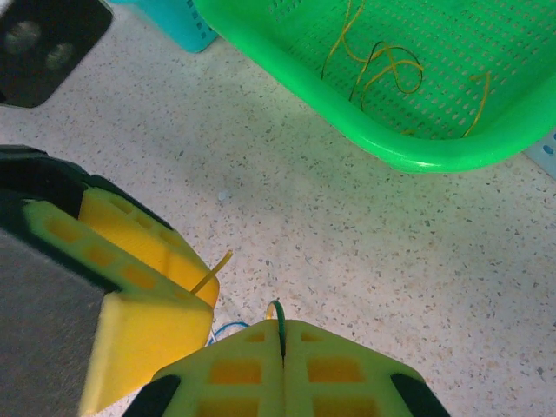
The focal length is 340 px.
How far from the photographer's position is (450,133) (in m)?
0.261

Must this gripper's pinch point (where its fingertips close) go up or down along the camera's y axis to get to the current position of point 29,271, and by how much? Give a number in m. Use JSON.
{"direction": "up", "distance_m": 0.021}

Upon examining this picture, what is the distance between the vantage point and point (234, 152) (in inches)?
12.05

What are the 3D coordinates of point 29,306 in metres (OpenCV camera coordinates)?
(-0.056, 0.021, 0.076)

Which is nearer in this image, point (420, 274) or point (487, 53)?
point (420, 274)

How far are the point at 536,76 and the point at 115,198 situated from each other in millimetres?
301

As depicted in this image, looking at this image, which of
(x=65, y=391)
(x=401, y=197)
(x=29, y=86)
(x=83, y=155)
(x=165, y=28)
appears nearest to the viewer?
(x=65, y=391)

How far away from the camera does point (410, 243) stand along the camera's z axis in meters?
0.247

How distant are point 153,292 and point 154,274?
1.0cm

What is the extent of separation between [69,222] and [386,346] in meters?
0.208

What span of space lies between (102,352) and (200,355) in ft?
0.087

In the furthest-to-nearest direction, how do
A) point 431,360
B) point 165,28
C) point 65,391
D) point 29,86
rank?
point 165,28
point 431,360
point 29,86
point 65,391

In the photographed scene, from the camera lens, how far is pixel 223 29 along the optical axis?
224 mm

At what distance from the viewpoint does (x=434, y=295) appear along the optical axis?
0.765ft

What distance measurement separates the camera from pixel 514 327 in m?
0.217

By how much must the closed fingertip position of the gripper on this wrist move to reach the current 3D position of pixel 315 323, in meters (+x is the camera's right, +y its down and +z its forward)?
(0.025, 0.046, 0.153)

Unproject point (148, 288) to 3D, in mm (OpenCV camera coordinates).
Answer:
(-36, 21, 92)

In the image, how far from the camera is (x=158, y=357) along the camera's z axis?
9.4 cm

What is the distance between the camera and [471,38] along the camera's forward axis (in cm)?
28.1

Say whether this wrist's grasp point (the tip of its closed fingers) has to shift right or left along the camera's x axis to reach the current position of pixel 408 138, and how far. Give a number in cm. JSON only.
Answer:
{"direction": "right", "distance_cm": 6.4}

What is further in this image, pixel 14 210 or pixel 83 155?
pixel 83 155

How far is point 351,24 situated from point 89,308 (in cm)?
32.2

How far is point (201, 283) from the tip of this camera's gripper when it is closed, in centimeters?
4.8

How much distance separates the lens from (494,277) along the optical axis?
22.8 cm

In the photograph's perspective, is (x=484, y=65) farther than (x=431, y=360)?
Yes

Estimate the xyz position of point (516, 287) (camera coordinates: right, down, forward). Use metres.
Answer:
(0.157, 0.050, 0.223)

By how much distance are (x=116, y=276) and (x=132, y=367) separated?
24 mm
